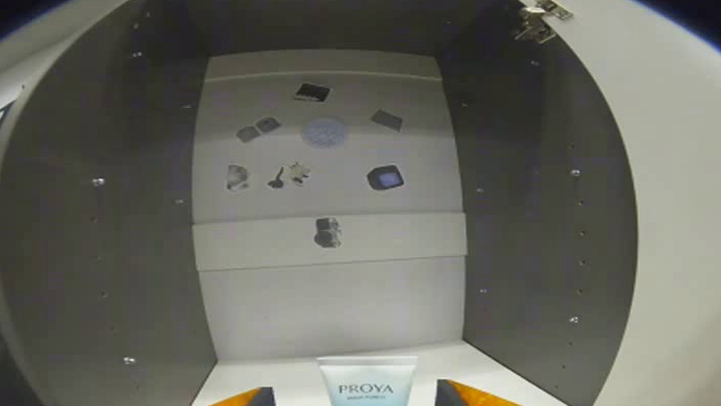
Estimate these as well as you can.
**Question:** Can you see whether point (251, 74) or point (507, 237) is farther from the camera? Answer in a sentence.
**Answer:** Of the pair point (251, 74) and point (507, 237), the one farther out is point (251, 74).

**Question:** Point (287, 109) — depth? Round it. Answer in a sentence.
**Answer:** From the viewpoint of this photo, point (287, 109) is 49 cm away.

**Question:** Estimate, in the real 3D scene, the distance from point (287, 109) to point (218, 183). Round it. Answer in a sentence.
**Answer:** The real-world distance between point (287, 109) and point (218, 183) is approximately 16 cm.

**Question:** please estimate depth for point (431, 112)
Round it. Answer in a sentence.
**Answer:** From the viewpoint of this photo, point (431, 112) is 53 cm away.

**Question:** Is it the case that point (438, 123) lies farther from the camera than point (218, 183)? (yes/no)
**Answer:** yes

